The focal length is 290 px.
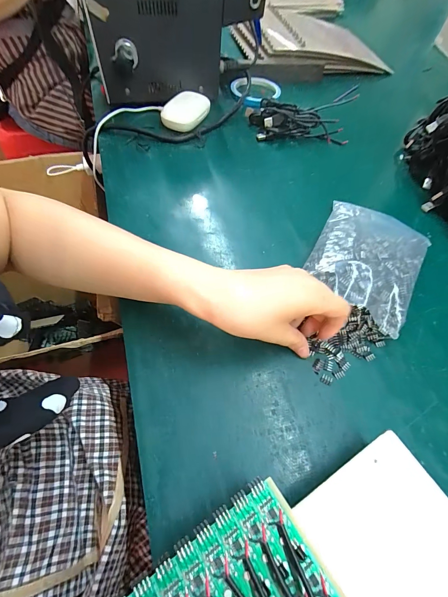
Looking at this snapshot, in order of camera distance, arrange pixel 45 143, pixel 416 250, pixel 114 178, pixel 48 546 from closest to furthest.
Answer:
pixel 48 546 < pixel 416 250 < pixel 114 178 < pixel 45 143

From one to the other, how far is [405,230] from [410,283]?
0.303 feet

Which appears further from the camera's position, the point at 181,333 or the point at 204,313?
the point at 181,333

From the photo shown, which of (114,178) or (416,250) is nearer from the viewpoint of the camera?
(416,250)

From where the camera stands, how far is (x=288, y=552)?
0.541 ft

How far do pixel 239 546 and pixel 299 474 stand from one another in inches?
2.84

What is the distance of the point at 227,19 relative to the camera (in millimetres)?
422

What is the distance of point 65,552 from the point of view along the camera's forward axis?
0.245 metres

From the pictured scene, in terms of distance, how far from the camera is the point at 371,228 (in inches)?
13.06

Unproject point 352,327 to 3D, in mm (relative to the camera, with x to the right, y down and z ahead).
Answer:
(127, 29, 281)

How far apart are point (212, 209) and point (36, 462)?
0.327 metres

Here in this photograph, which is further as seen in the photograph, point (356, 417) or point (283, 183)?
point (283, 183)

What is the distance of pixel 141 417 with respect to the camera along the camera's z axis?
0.766 ft

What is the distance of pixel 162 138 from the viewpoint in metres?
0.444

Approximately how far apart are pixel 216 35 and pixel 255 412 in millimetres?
526

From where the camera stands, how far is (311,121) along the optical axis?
45.8cm

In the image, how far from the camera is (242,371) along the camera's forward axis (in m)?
0.261

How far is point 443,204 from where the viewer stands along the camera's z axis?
38.5 cm

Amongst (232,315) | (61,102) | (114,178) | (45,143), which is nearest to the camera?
(232,315)

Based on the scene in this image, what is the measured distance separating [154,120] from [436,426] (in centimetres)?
54.5

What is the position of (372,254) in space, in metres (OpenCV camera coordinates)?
(0.153, -0.045, 0.294)

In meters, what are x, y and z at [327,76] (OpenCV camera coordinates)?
(0.211, -0.452, 0.592)

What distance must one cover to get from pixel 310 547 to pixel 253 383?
11.7 cm
